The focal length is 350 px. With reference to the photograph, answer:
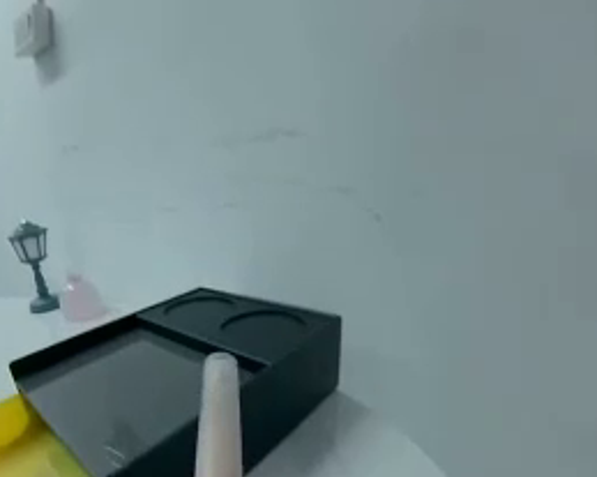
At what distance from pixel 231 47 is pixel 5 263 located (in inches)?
36.79

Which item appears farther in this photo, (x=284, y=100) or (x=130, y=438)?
(x=284, y=100)

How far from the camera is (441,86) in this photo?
1.149 ft

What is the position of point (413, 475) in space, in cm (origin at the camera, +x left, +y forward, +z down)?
(-9.6, 22.6, 17.5)

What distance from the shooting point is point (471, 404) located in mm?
377

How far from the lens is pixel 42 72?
594 mm

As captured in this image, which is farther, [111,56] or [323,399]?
[111,56]

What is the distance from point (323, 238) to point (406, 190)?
111 millimetres

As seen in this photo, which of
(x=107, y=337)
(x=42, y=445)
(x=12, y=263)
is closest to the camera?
(x=42, y=445)

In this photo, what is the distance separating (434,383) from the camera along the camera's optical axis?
1.289 feet

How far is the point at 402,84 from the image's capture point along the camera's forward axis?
14.37 inches

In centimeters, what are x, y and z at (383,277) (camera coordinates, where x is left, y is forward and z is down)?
(-10.0, 40.5, 4.4)

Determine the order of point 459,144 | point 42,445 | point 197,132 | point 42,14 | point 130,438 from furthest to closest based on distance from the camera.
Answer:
point 42,14, point 197,132, point 459,144, point 42,445, point 130,438

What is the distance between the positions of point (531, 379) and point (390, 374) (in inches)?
6.52

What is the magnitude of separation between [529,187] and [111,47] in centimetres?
61.8

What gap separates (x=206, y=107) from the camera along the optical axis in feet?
1.517

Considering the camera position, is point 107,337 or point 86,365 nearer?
point 86,365

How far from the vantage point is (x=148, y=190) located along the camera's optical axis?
530 mm

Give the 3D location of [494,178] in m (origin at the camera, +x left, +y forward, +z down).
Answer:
(-0.197, 0.344, -0.065)

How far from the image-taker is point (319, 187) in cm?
42.1

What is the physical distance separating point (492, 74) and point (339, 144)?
0.566 feet

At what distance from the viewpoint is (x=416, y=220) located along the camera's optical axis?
15.02 inches

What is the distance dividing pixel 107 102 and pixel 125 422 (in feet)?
1.780
